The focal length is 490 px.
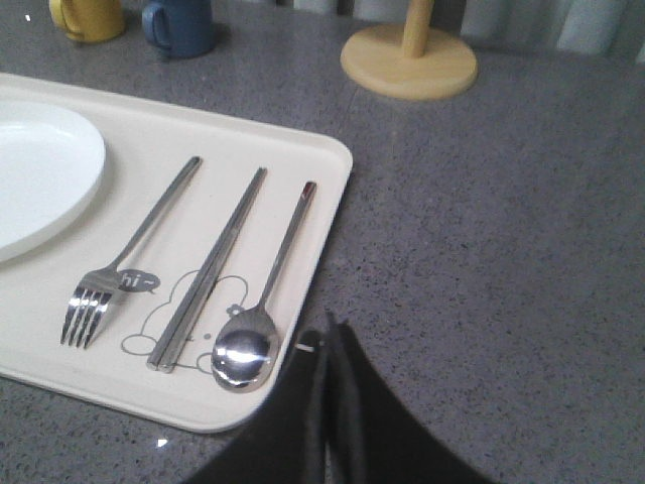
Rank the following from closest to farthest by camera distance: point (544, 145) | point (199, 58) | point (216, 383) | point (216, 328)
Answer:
1. point (216, 383)
2. point (216, 328)
3. point (544, 145)
4. point (199, 58)

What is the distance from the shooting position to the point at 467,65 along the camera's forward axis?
0.53m

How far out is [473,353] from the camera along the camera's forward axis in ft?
0.98

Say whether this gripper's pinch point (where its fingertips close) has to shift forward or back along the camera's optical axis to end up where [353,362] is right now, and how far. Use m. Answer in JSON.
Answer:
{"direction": "back", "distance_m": 0.022}

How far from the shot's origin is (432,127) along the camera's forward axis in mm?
470

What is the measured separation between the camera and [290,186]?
397mm

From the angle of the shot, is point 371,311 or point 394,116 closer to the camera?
point 371,311

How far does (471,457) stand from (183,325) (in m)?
0.17

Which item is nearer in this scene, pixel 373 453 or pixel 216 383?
pixel 373 453

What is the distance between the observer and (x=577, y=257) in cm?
35.8

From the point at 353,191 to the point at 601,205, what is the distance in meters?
0.20

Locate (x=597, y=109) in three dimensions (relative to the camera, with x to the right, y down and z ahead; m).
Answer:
(0.280, -0.122, 0.506)

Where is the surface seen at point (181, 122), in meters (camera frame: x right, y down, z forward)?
(-0.124, -0.097, 0.450)

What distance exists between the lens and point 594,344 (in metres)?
0.31

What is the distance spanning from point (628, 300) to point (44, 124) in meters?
0.47

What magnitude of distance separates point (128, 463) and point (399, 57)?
0.46m

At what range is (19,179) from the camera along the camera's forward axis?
0.38m

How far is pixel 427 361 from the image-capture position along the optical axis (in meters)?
0.29

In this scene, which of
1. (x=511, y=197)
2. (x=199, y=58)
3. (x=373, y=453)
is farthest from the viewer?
(x=199, y=58)

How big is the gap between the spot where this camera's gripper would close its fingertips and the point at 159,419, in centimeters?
17.1

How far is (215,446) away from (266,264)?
122mm

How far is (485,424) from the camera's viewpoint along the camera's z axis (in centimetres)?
26.8

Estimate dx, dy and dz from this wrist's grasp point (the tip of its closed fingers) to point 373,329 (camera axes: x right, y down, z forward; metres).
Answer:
(0.030, 0.029, 0.192)

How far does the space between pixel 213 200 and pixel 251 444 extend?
324 mm

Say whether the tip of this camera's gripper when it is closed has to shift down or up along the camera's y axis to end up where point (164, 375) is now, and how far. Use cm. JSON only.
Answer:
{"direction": "down", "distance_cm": 4.9}

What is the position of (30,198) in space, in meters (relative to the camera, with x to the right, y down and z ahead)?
(-0.213, -0.024, 0.369)

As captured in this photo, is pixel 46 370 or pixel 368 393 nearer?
pixel 368 393
